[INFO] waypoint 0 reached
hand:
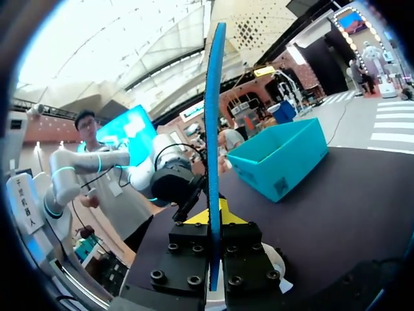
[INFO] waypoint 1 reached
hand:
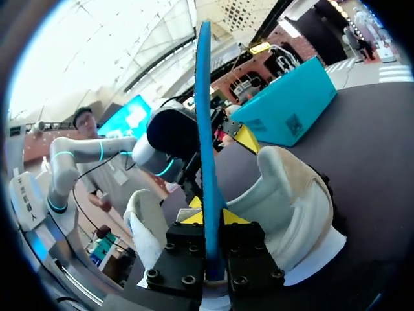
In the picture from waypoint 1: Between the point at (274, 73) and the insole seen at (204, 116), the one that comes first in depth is the insole seen at (204, 116).
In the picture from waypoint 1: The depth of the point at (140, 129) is 135.1 cm.
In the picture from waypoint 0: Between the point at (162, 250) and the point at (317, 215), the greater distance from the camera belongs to the point at (162, 250).
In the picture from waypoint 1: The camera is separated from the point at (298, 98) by 26.9 cm.
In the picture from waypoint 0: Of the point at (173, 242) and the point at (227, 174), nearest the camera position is the point at (173, 242).
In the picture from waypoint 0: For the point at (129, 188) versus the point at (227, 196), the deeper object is the point at (129, 188).
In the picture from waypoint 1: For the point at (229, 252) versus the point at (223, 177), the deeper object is the point at (223, 177).
